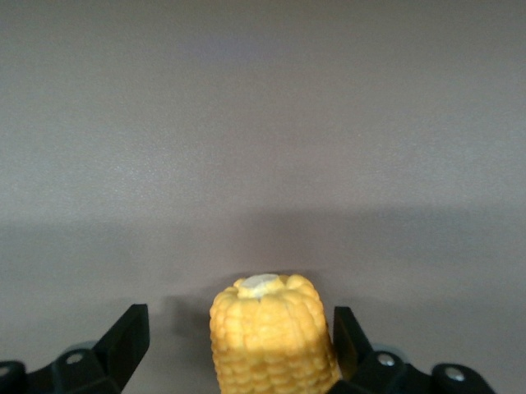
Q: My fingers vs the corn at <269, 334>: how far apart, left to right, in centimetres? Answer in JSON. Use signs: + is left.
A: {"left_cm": -1.2}
